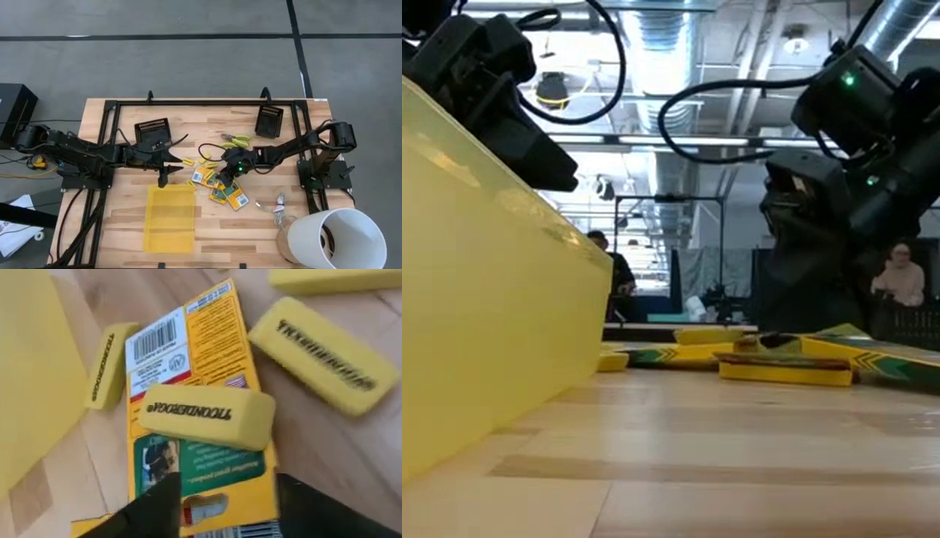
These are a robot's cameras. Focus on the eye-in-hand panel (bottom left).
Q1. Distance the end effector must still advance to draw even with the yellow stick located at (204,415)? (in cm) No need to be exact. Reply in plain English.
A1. Depth-wise, along the approach, the yellow stick located at (204,415) lies in front of the fingers by 2 centimetres.

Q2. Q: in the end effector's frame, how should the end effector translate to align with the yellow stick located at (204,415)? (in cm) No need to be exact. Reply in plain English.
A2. To aim the arm at the yellow stick located at (204,415), jog it 1 centimetre left and 2 centimetres up.

